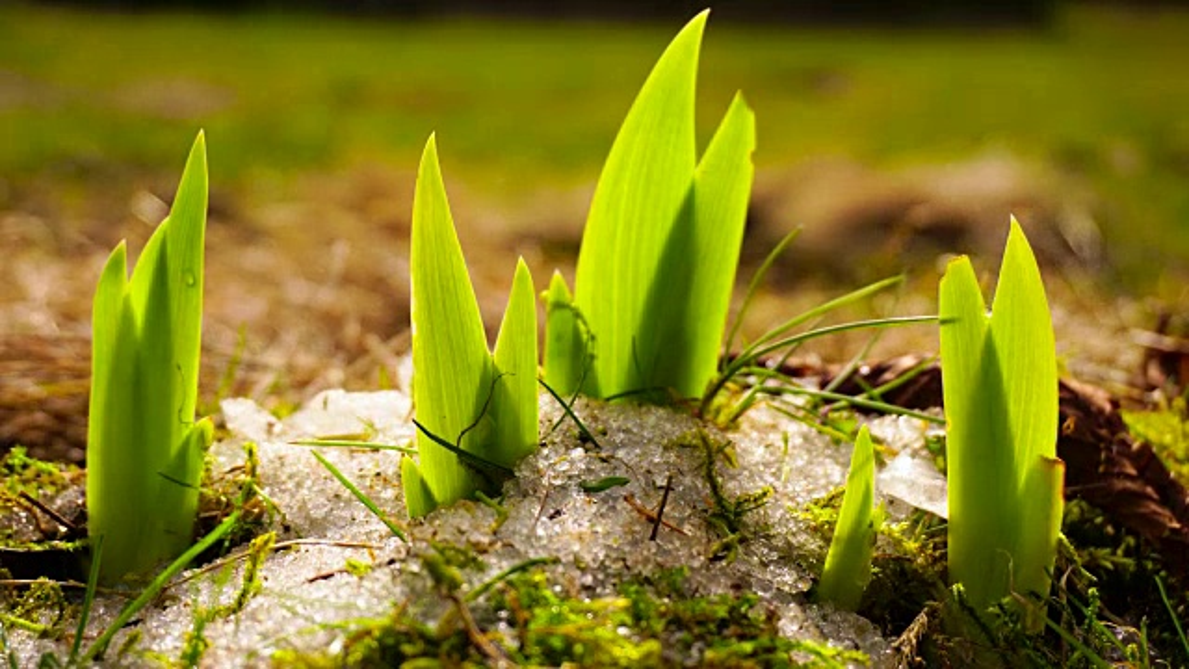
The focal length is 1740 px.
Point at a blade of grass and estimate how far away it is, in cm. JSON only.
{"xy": [855, 402], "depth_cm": 41.3}
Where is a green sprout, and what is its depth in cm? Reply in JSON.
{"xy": [147, 391], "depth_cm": 39.6}
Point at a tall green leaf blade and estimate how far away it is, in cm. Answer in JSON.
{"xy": [1028, 411], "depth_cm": 37.1}
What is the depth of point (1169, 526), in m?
0.425
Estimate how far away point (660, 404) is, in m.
0.428
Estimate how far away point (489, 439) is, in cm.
39.3
